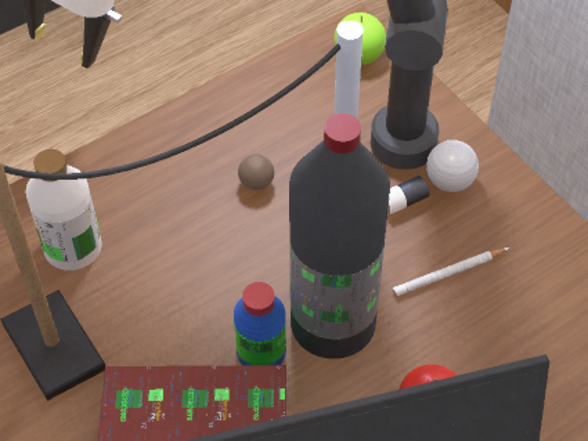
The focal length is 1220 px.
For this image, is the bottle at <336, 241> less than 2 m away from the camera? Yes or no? Yes.
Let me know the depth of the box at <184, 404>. About 1.15 m.
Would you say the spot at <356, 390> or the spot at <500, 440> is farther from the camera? The spot at <356, 390>.
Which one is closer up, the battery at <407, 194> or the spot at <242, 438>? The spot at <242, 438>.
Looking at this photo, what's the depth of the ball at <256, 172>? About 1.32 m.
